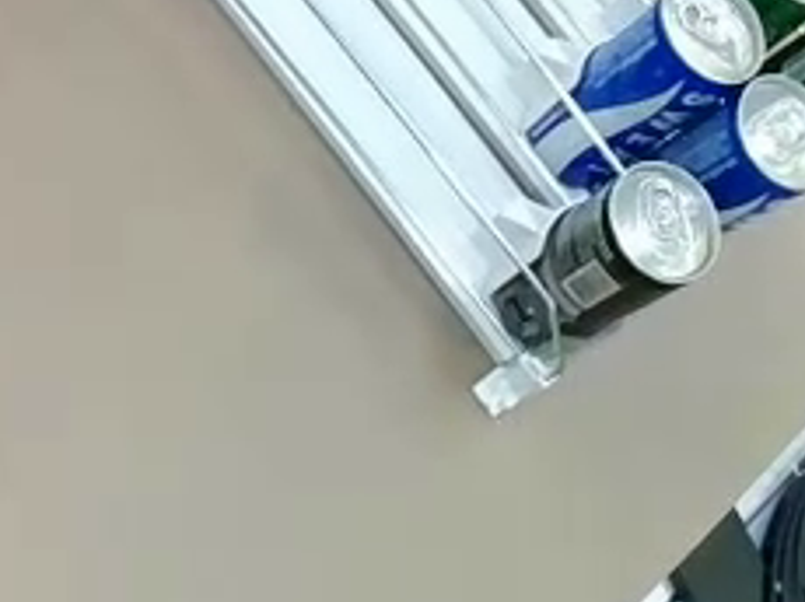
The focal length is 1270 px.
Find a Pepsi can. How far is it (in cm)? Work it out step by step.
Pixel: (764, 148)
Endpoints: (724, 105), (790, 200)
Apparent size = sqrt((790 - 724)^2 + (200 - 105)^2) = 116 px
Real size: about 4.7 cm
Depth = focal length * real size / apparent size = 1270 * 4.7 / 116 = 51.5 cm
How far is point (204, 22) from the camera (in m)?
0.59
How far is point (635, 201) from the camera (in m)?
0.49
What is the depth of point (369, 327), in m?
0.58
